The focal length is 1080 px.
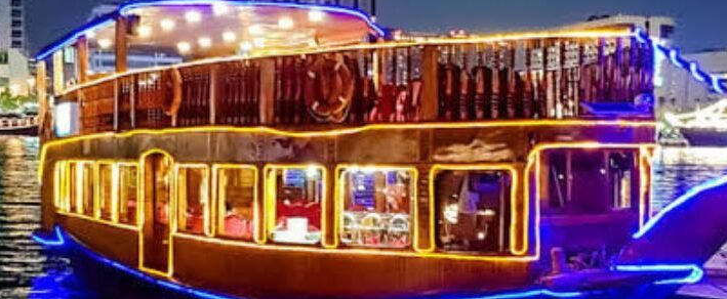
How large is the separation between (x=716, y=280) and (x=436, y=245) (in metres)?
6.36

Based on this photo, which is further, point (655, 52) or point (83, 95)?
point (83, 95)

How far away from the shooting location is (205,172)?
43.8 ft

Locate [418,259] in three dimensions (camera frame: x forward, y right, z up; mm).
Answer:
(11084, 564, -1124)

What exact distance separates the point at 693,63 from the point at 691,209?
6.03ft

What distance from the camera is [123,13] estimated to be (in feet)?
49.7

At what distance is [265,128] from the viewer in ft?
40.3

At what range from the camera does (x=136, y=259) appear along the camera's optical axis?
15341 mm

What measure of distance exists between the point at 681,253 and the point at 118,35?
849 cm

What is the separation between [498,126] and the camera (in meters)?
10.5

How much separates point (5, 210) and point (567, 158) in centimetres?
3211

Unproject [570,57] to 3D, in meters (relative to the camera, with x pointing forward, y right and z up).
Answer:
(10.60, 2.02, 0.90)

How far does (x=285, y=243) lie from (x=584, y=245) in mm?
3309

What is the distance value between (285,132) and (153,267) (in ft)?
13.3

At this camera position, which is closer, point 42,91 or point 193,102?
point 193,102

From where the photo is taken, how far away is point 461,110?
10.7 metres

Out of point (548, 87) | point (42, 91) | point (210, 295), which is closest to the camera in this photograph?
point (548, 87)

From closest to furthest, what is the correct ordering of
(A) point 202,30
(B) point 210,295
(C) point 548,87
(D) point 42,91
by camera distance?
1. (C) point 548,87
2. (B) point 210,295
3. (A) point 202,30
4. (D) point 42,91

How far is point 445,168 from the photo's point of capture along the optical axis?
1077cm

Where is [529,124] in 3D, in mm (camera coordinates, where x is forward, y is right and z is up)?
(10417, 1590, 241)

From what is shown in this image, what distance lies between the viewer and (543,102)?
1054cm

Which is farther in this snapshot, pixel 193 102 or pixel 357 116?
pixel 193 102

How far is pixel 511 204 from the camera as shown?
10.7 meters
